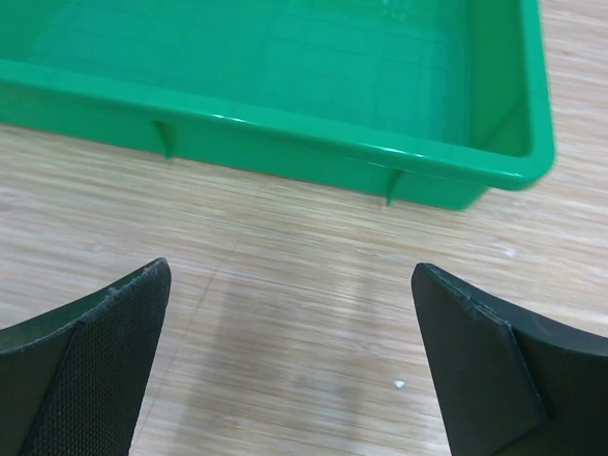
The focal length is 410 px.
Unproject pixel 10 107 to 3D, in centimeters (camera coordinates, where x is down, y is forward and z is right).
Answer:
(-6.4, 21.3, -15.6)

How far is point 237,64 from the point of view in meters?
0.266

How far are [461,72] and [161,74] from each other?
7.85 inches

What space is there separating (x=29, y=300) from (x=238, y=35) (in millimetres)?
206

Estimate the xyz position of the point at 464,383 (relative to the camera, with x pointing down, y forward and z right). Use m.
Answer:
(0.041, 0.108, 0.043)

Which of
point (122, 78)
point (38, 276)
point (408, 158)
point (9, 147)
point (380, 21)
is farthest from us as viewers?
point (380, 21)

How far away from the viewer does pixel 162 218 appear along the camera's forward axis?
0.724 feet

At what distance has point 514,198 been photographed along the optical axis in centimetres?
23.9

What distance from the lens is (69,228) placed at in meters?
0.215

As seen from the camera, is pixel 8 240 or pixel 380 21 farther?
pixel 380 21

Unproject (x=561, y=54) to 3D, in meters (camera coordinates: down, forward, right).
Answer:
(-0.127, 0.293, 0.189)

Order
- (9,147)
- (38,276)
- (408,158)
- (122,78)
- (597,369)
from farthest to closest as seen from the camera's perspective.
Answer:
1. (122,78)
2. (9,147)
3. (38,276)
4. (408,158)
5. (597,369)

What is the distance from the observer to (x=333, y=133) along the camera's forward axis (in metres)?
0.173

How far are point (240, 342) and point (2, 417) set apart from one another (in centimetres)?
13.4

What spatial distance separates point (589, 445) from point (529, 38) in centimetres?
20.7

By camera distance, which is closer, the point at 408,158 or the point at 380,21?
the point at 408,158

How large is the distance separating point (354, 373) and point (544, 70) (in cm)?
17.5

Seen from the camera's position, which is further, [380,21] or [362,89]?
[380,21]

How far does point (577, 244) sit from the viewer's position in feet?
0.747

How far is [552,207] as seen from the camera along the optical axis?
0.237 meters

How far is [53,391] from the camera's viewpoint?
7.8cm

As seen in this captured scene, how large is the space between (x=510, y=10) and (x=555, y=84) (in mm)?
80

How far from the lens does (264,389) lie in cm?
18.7
